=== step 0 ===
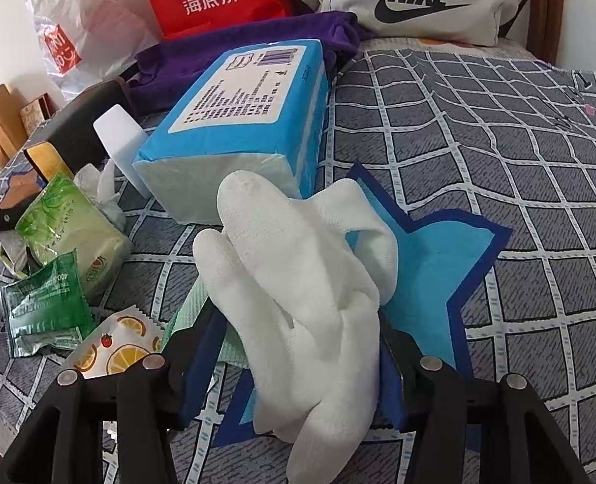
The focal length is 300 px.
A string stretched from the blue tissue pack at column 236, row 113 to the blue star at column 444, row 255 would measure 13 centimetres.
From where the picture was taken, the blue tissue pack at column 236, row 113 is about 14 centimetres away.
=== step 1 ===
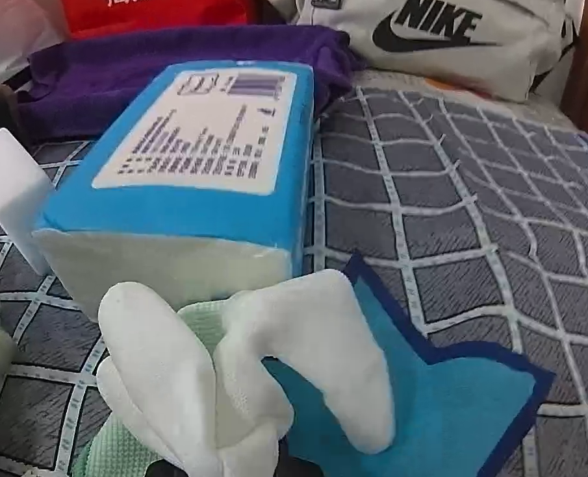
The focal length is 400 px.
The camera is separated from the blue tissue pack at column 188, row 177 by 13 centimetres.
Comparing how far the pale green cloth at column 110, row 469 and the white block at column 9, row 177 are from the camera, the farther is the white block.
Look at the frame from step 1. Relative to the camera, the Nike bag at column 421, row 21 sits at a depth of 36 centimetres.
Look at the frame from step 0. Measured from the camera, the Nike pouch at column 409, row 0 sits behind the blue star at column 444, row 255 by 16 centimetres.
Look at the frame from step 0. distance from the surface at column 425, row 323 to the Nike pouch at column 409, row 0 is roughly 41 centimetres
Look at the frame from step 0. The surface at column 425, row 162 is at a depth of 18 centimetres.
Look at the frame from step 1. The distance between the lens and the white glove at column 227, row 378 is 9 centimetres.
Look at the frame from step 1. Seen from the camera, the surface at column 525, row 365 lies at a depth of 14 centimetres.
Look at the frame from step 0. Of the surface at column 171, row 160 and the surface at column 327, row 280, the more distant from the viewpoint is the surface at column 171, row 160.
